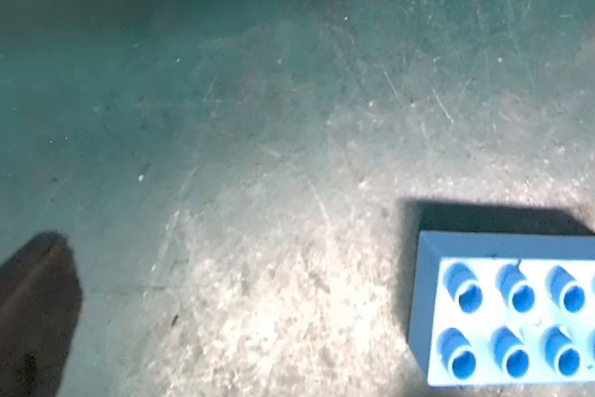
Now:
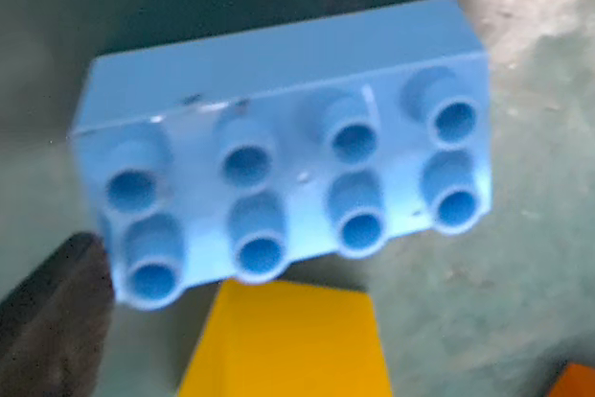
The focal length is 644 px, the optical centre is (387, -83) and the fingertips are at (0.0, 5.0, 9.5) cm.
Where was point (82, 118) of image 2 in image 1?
[422, 259]
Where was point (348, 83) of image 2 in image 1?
[568, 266]
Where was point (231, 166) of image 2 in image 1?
[515, 298]
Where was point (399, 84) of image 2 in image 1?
[593, 272]
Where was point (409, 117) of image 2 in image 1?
out of view
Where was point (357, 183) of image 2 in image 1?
[564, 336]
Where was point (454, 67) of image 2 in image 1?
out of view
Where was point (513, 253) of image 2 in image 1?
out of view
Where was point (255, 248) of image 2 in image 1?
[516, 358]
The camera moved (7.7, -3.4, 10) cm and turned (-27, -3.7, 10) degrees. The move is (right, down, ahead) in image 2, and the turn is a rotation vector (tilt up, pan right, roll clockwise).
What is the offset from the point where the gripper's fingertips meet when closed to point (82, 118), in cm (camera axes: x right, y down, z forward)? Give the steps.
Same point in image 1: (422, 259)
Lens distortion: small
Without the rotation = (422, 259) rotated by (27, 3.7, -10) degrees = (486, -83)
Shift in x = 486 - 82 = 404 px
Pixels from centre = 486 - 387 = 99 px
Depth = (focal length * move right - pixels from centre * move ahead) / shift = (644 * 7.7 - 99 * 10) / 404 = (4958.8 - 990) / 404 = 3968.8 / 404 = 9.8 cm
Right of the camera ≈ -4.6 cm
Down from the camera ≈ 2.9 cm
Offset = (right, down, depth) - fingertips = (-4.6, 2.9, 9.8) - (0.0, 5.0, 9.5) = (-4.6, -2.1, 0.3) cm
Would closing now pinch that exact spot? no
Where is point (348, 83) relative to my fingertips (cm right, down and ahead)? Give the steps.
Same point in image 1: (568, 266)
Lens distortion: small
Without the rotation = (568, 266) rotated by (27, 3.7, -10) degrees = (619, -97)
Shift in x = 619 - 348 = 271 px
Pixels from centre = 619 - 387 = 232 px
Depth = (focal length * move right - pixels from centre * move ahead) / shift = (644 * 7.7 - 232 * 10) / 271 = (4958.8 - 2320) / 271 = 2638.8 / 271 = 9.7 cm
Right of the camera = (x - centre x) * depth / focal length = (348 - 387) * 9.7 / 644 = -0.6 cm
Down from the camera = (y - centre y) * depth / focal length = (83 - (-83)) * 9.7 / 644 = 2.5 cm
Offset = (right, down, depth) - fingertips = (-0.6, 2.5, 9.7) - (0.0, 5.0, 9.5) = (-0.6, -2.5, 0.2) cm
Would closing now pinch that exact spot? no
